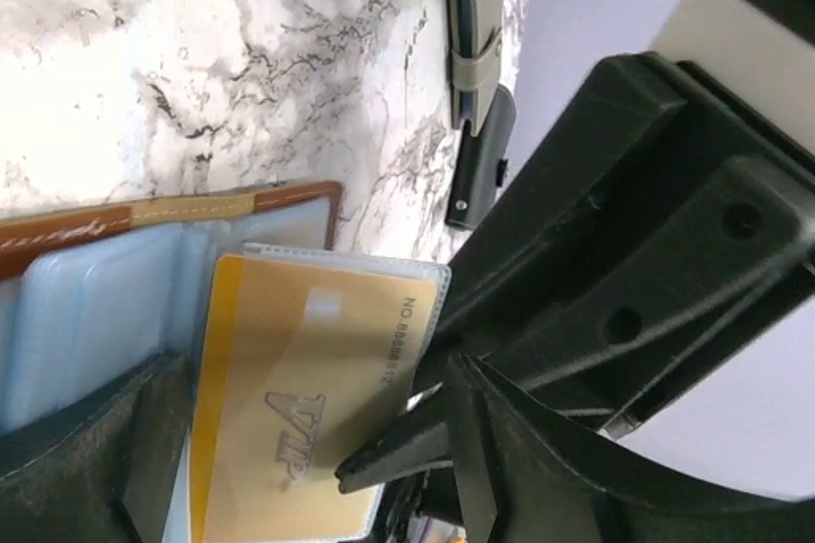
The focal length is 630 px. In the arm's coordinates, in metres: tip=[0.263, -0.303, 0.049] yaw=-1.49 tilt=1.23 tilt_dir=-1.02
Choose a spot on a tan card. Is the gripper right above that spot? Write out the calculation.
Tan card: pixel (313, 346)
Spot straight below the gripper: (309, 368)
Offset right in the image ~ 0.001 m
Offset up in the image ~ 0.005 m
Image right, in the arm's axes = (cos(yaw), sin(yaw)) = (cos(-1.49), sin(-1.49)) = (0.081, -0.997)
Image up, in the arm's axes = (-sin(yaw), cos(yaw)) = (0.997, 0.081)
Move = offset right * image right + offset up * image up = 0.001 * (0.081, -0.997) + 0.005 * (0.997, 0.081) = (0.005, -0.001) m
New position = tip + move = (0.263, -0.303) + (0.005, -0.001) = (0.268, -0.304) m
Length of the move = sqrt(0.005**2 + (-0.001)**2) = 0.005 m
Lined up (within 0.02 m)? 0.005 < 0.02, so yes
